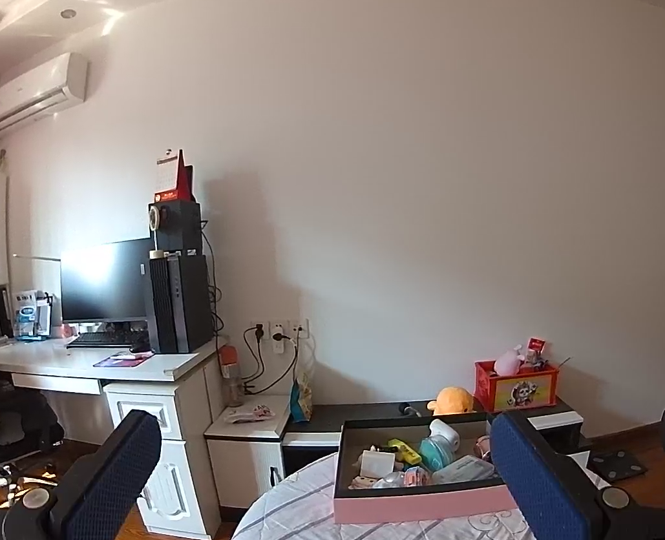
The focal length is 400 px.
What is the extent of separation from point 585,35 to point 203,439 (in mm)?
2693

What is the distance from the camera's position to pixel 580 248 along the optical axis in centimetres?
160.4

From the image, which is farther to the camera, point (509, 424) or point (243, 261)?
point (243, 261)

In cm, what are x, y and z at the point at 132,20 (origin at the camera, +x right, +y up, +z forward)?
(-111.3, 144.5, 173.1)

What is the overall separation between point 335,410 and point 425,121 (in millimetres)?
1317

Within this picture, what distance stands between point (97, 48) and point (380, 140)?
1724 mm

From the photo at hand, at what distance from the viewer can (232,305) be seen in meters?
1.714

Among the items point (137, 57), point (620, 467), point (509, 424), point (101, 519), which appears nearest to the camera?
point (101, 519)

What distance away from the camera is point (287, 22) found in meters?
1.676

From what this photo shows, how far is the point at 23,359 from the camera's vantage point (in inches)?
52.12

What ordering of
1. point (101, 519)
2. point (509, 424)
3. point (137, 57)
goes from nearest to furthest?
point (101, 519) → point (509, 424) → point (137, 57)

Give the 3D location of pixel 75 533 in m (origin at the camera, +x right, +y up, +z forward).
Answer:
(-0.054, -0.054, 0.056)

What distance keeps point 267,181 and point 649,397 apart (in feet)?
7.495

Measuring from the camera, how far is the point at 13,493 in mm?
1192

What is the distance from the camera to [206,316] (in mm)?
1594

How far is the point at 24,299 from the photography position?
1786mm

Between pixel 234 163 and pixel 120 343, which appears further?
pixel 234 163

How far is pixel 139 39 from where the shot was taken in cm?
173.1

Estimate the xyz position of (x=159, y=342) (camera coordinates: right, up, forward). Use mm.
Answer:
(-651, -268, 1386)

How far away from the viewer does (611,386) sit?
1.599 meters

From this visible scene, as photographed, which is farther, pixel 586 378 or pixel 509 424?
pixel 586 378

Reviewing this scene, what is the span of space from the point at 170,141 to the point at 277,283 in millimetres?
862

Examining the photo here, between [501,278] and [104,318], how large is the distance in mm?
1789
